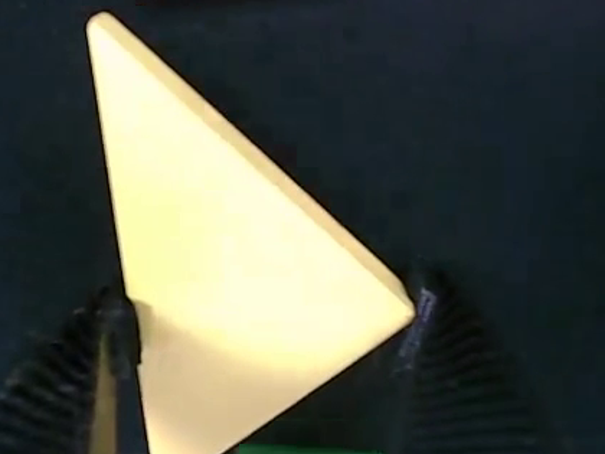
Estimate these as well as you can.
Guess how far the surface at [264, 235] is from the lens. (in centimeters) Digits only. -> 11.6
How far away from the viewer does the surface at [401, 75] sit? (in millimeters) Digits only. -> 113
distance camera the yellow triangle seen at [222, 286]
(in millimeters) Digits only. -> 123
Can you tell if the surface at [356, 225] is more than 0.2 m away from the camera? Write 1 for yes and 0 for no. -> 0
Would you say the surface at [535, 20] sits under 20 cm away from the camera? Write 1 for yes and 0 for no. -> 1
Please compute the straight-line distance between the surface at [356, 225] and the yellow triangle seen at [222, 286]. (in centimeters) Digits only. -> 2.9
